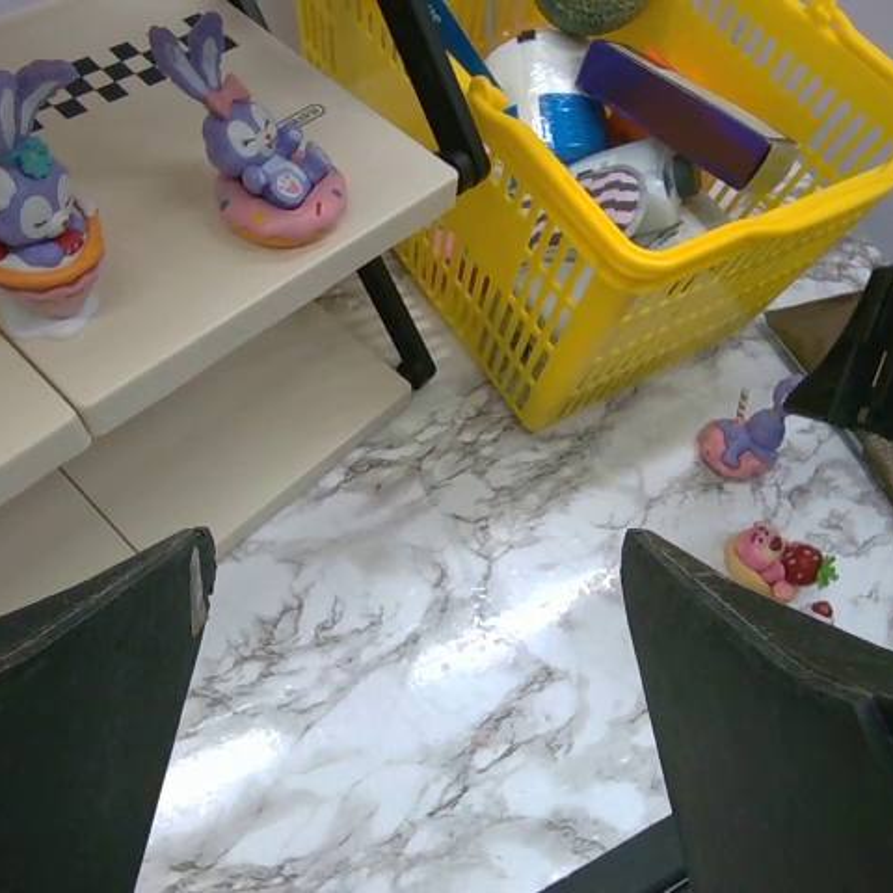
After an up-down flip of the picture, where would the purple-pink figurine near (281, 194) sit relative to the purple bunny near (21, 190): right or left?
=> Right
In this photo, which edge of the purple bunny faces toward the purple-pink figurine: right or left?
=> Right
